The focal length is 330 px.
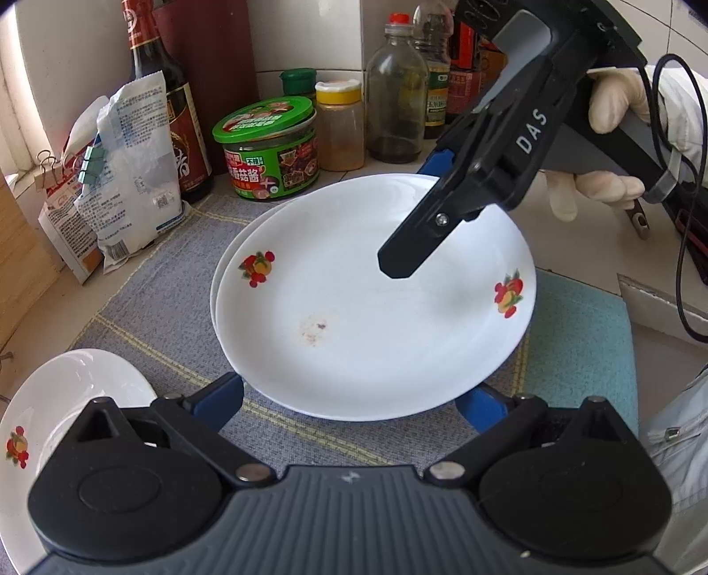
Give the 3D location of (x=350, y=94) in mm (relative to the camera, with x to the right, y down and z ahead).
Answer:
(0, -205, 288)

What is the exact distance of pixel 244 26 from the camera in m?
0.270

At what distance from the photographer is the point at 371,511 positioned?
1.94 inches

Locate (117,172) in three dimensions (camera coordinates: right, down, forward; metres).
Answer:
(-0.207, -0.112, 0.224)

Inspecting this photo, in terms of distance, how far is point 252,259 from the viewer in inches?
7.72

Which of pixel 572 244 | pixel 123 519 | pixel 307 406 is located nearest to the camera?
pixel 123 519

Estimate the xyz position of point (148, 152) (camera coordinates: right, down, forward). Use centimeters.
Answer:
(-18.1, -13.1, 23.5)

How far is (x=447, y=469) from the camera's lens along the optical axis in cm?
6.1

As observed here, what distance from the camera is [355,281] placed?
0.198 m

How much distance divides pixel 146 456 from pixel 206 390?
0.052 m

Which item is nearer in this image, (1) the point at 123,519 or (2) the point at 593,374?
(1) the point at 123,519

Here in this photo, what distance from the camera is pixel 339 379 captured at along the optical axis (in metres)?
0.155

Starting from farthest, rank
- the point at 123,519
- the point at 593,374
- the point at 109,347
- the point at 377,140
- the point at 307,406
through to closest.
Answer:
the point at 377,140
the point at 109,347
the point at 593,374
the point at 307,406
the point at 123,519

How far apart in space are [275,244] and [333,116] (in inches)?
7.17

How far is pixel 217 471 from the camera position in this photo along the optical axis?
6.0cm

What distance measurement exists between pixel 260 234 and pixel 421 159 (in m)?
0.249

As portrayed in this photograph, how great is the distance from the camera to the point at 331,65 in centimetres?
31.4

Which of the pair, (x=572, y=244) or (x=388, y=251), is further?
(x=572, y=244)

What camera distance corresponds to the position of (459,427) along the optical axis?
165mm

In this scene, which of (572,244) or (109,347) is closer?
(109,347)

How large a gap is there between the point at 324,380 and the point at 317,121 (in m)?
0.278

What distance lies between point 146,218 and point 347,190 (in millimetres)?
189

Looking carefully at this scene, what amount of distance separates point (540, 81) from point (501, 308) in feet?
0.347
